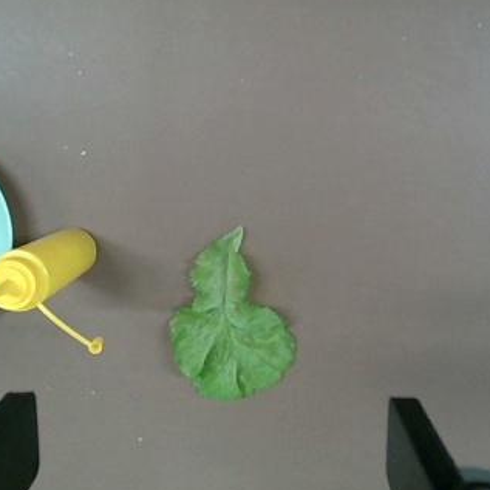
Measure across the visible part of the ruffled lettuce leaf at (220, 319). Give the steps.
Physical span ≈ 14.4 cm
Opposite edges: (193, 263), (254, 391)
Span in the image = √((254 - 193)² + (391 - 263)²) = 142 px
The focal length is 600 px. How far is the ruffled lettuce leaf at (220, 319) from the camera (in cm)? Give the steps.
Depth = focal length · physical span / span in the image = 600 · 14.4 / 142 = 60.8 cm
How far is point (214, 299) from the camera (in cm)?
58.2
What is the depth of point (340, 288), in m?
0.593
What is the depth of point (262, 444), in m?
0.608
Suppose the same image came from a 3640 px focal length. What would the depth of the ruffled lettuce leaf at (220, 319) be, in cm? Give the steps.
Depth = focal length · physical span / span in the image = 3640 · 14.4 / 142 = 369.1 cm
